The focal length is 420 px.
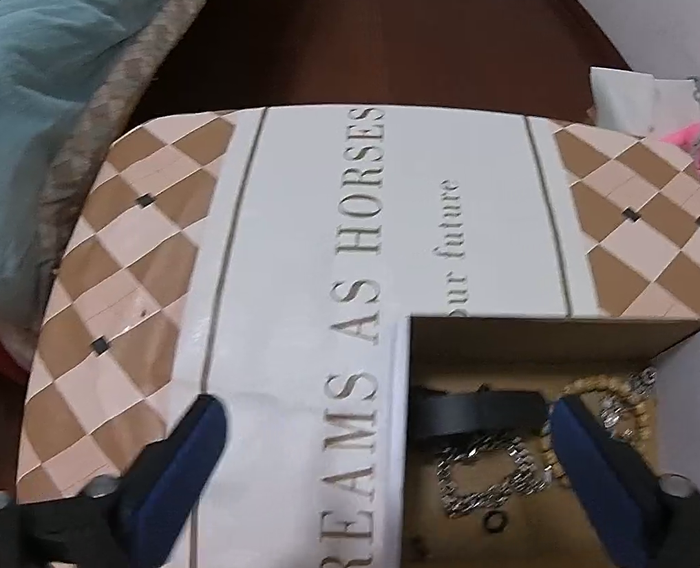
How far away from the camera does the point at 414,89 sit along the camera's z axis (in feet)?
3.322

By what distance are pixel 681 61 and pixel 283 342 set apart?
3.721 ft

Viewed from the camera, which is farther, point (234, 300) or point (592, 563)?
point (234, 300)

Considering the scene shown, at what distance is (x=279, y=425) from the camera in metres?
0.229

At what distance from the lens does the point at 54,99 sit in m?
0.305

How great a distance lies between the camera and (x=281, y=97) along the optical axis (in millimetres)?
1015

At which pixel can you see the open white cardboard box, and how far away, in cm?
(392,450), 15.4 cm

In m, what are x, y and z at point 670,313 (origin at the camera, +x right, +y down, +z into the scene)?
(0.230, 0.023, 0.241)

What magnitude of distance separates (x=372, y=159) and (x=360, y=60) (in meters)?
0.937

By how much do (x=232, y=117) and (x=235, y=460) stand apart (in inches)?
10.81

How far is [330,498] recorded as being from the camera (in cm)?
20.9

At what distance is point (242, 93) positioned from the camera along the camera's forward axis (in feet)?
3.382

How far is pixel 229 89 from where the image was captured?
41.04 inches

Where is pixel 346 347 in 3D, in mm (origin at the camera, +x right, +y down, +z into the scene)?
(-2, 37, 247)

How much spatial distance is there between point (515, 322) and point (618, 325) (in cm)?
5.6

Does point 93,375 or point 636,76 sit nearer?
point 93,375

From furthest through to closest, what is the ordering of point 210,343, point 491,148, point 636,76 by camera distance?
point 636,76, point 491,148, point 210,343

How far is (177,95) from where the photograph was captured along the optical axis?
1048 millimetres

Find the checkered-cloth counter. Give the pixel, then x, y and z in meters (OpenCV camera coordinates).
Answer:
(162,250), at (-0.136, -0.023, 0.284)
